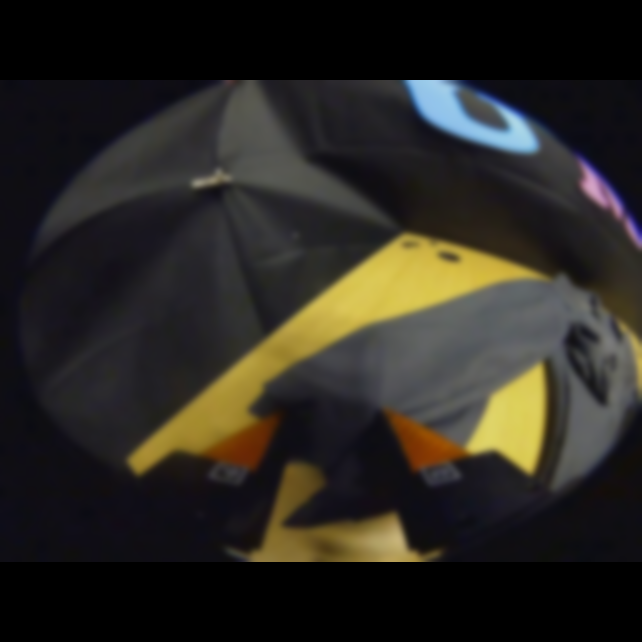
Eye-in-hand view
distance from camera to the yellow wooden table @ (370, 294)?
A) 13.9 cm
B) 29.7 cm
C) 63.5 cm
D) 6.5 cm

B)

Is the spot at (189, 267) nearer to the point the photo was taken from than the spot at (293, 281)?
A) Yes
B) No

A)

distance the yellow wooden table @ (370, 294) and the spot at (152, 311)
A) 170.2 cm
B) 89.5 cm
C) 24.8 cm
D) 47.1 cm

D)

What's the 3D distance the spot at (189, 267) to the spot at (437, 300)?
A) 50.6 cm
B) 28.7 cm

A)

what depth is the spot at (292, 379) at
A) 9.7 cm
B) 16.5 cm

B)

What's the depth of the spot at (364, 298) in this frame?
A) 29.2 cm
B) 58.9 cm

A)

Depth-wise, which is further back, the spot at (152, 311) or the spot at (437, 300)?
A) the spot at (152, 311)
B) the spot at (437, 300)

A)

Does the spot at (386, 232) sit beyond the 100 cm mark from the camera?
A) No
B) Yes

A)

